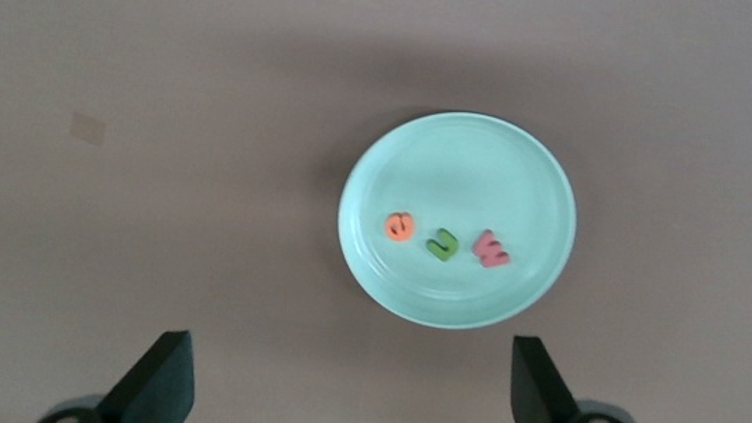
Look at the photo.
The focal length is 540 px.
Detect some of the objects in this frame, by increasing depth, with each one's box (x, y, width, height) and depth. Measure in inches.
1. orange letter: [385, 213, 30, 29], 18.7 in
2. turquoise plate: [339, 112, 237, 216], 18.8 in
3. pink letter: [473, 230, 37, 38], 18.9 in

